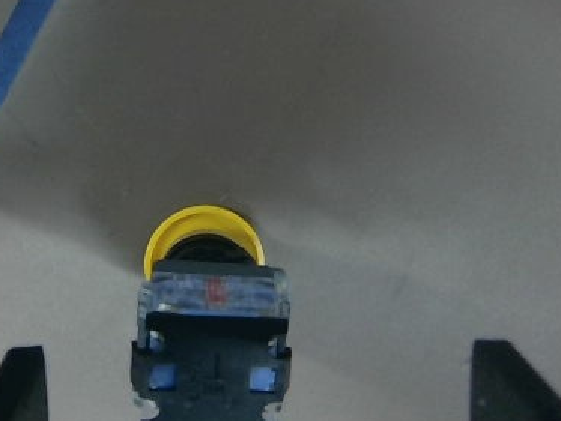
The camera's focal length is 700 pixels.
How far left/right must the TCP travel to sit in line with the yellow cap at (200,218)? 13 millimetres to the left
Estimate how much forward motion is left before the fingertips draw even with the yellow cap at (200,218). 68 millimetres
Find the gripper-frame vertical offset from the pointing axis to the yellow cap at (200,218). 14 millimetres up
